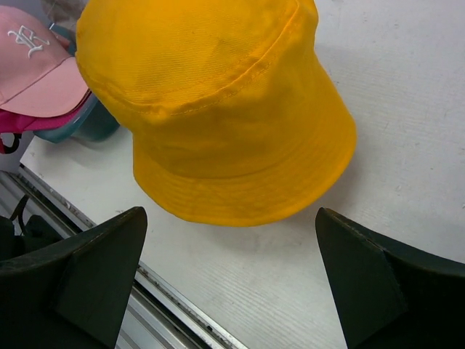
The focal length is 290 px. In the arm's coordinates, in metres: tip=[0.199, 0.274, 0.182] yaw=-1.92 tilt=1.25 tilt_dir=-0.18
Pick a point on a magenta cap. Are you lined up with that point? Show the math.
Magenta cap: pixel (21, 121)
Spot straight below the gripper: (303, 243)
Offset right in the picture: about -0.385 m
Offset up in the picture: about 0.184 m
Picture right, in the arm's axes = (cos(yaw), sin(yaw)) = (cos(-1.92), sin(-1.92)) = (-0.342, -0.940)
Picture up, in the arm's axes = (-sin(yaw), cos(yaw)) = (0.940, -0.342)
Move = offset right * picture right + offset up * picture up = -0.385 * (-0.342, -0.940) + 0.184 * (0.940, -0.342) = (0.305, 0.299) m
Goal = tip + move = (0.199, 0.274) + (0.305, 0.299) = (0.504, 0.573) m
Distance to move = sqrt(0.305^2 + 0.299^2) = 0.427 m
Lined up (within 0.02 m)? 0.427 >= 0.02, so no
